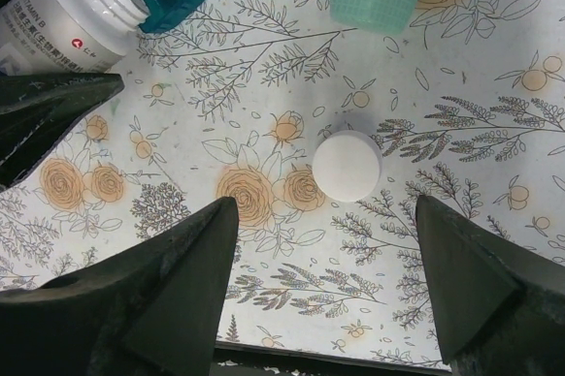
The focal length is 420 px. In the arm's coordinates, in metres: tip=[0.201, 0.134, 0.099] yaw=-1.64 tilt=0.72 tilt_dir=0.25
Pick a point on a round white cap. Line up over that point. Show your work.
Round white cap: pixel (348, 154)
Going straight down, the gripper lands at: (369, 158)
Error right in the picture ≈ -0.011 m
Error up in the picture ≈ 0.002 m
Picture right, in the arm's axes = (cos(yaw), sin(yaw)) = (cos(-1.64), sin(-1.64)) = (-0.069, -0.998)
Picture up, in the arm's axes = (-sin(yaw), cos(yaw)) = (0.998, -0.069)
Move = error right × picture right + error up × picture up = -0.011 × (-0.069, -0.998) + 0.002 × (0.998, -0.069) = (0.003, 0.011) m
New position = tip + move = (0.201, 0.134) + (0.003, 0.011) = (0.204, 0.145) m
Distance to move = √(0.003² + 0.011²) = 0.011 m
Lined up before moving (within 0.02 m)? 0.011 < 0.02, so yes
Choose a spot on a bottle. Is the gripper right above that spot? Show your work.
Bottle: pixel (62, 29)
Going straight down, the gripper lands at: (369, 158)
Error right in the picture ≈ -0.134 m
Error up in the picture ≈ 0.068 m
Picture right, in the arm's axes = (cos(yaw), sin(yaw)) = (cos(-1.64), sin(-1.64)) = (-0.069, -0.998)
Picture up, in the arm's axes = (-sin(yaw), cos(yaw)) = (0.998, -0.069)
Move = error right × picture right + error up × picture up = -0.134 × (-0.069, -0.998) + 0.068 × (0.998, -0.069) = (0.077, 0.129) m
New position = tip + move = (0.201, 0.134) + (0.077, 0.129) = (0.278, 0.263) m
Distance to move = √(0.077² + 0.129²) = 0.150 m
Lined up (within 0.02 m)? 0.150 ≥ 0.02, so no
